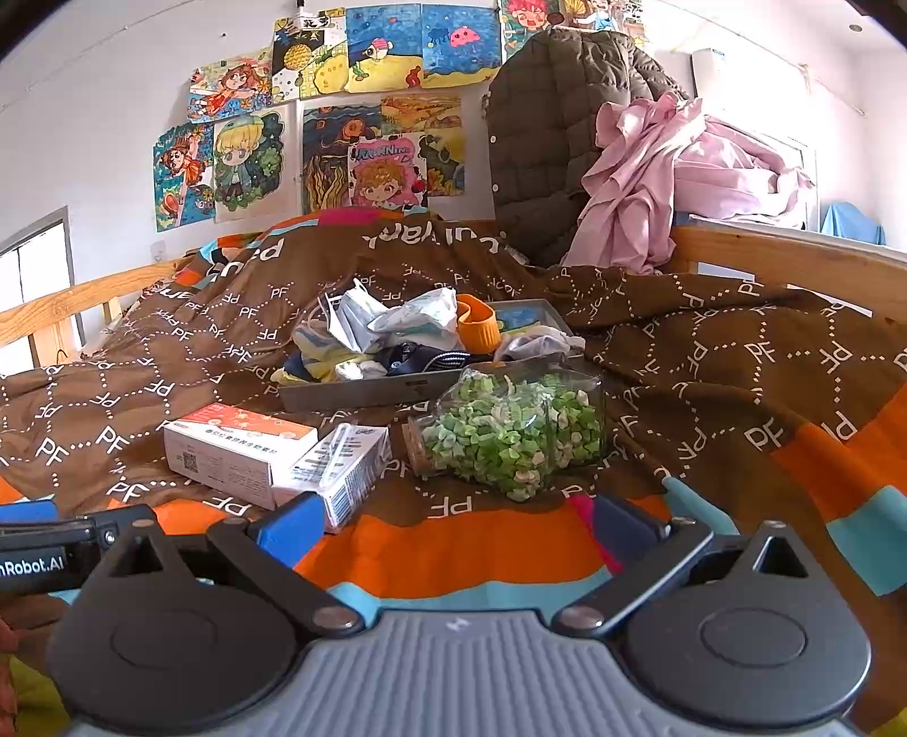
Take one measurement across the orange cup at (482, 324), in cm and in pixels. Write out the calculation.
Physical size ≈ 4.5 cm
Opposite edges: (457, 324), (497, 324)
Size in the image = 497 - 457 = 40 px
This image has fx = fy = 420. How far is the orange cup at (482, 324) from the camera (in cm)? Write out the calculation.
Depth = focal length × physical size / size in the image = 420 × 4.5 / 40 = 47.2 cm
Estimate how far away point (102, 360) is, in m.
0.42
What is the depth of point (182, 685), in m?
0.04
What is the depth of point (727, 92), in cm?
111.4
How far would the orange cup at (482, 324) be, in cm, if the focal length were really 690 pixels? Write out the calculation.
Depth = focal length × physical size / size in the image = 690 × 4.5 / 40 = 77.6 cm
